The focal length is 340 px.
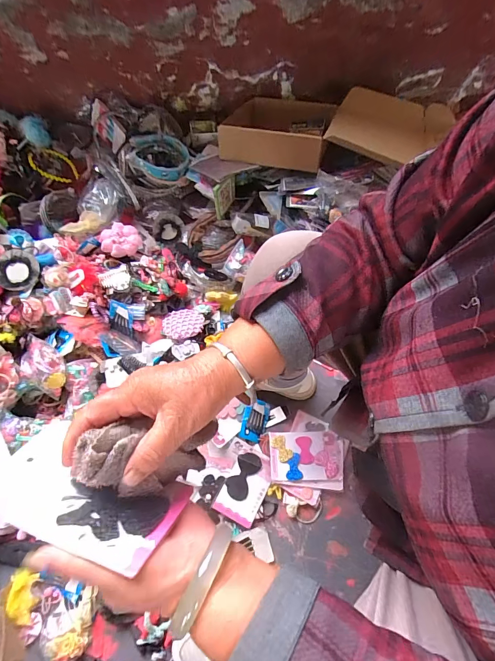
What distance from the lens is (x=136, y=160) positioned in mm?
909

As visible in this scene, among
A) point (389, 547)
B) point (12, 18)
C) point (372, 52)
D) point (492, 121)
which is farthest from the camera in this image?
point (372, 52)

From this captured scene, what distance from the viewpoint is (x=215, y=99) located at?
1.148 m

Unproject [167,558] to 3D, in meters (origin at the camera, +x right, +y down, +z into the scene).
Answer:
(-0.055, 0.155, 0.232)

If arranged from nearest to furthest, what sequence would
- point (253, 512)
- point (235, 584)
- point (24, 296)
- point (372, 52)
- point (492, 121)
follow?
1. point (492, 121)
2. point (235, 584)
3. point (253, 512)
4. point (24, 296)
5. point (372, 52)

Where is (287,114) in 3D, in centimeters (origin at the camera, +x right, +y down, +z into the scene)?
(12.7, -67.9, 107.9)

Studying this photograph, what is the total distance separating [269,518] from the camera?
69.3 centimetres

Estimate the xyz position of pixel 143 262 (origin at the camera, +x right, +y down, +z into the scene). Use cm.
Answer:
(-27.0, -17.6, 88.7)

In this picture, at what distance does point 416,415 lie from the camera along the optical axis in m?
0.234

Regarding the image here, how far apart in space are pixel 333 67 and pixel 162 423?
1.298 metres

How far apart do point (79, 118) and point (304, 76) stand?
73.8 cm

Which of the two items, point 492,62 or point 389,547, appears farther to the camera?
point 492,62

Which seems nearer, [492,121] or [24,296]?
[492,121]

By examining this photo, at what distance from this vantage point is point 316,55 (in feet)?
3.453

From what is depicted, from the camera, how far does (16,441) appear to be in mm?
671

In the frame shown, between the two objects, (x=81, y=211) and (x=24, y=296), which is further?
(x=81, y=211)

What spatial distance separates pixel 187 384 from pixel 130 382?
4.4 cm

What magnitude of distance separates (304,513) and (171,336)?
476 mm

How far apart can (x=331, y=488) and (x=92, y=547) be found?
1.868 feet

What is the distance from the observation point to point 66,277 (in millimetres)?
791

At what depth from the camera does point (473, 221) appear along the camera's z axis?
0.218 meters

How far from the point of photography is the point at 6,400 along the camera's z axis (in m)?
0.677

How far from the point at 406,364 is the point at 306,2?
1139 millimetres
